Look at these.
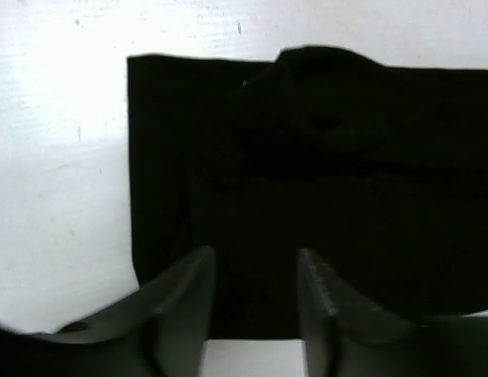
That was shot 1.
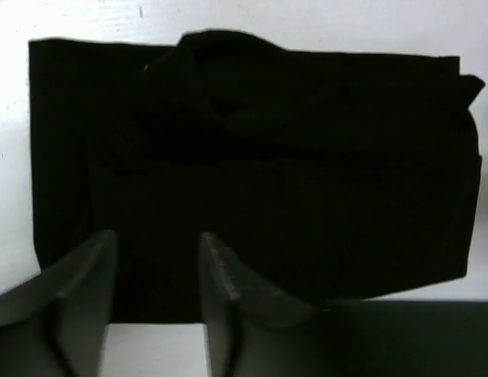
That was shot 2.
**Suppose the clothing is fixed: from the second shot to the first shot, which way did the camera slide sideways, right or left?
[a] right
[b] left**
[b]

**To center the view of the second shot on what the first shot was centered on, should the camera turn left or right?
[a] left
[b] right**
[a]

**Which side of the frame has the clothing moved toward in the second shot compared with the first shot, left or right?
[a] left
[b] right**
[a]

